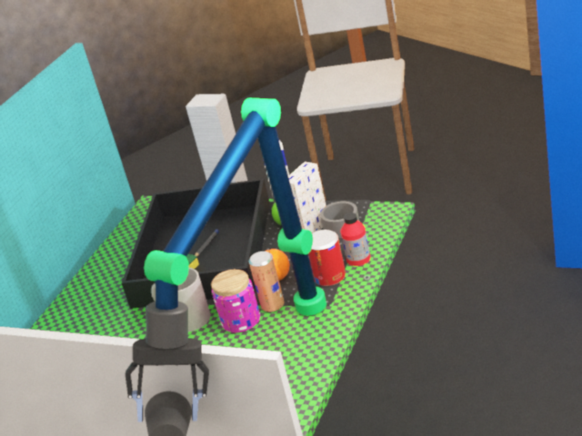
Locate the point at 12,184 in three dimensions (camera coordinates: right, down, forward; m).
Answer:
(-0.656, -0.078, 2.374)

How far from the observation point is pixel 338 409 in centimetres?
331.5

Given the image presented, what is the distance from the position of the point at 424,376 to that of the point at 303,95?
147.0 cm

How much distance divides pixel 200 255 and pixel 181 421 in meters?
0.76

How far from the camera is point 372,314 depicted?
12.138ft

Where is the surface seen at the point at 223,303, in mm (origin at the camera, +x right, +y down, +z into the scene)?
(-146, 185, 2166)

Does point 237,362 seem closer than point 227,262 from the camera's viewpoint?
Yes

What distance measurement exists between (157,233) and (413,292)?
4.627ft

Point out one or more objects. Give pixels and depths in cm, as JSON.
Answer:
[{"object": "bottle", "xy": [355, 241], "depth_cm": 229.4}, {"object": "can", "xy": [326, 258], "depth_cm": 224.1}]

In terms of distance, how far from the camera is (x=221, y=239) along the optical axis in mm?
2541

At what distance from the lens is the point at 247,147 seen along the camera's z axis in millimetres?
1899

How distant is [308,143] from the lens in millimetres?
4281

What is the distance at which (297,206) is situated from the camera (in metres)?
2.41

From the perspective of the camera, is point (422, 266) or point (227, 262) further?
point (422, 266)

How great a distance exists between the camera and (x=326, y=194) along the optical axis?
4488 millimetres

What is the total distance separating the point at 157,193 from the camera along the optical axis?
2.66 meters

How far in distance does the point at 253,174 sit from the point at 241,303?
2.64 m

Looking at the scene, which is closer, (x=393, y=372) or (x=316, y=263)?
(x=316, y=263)
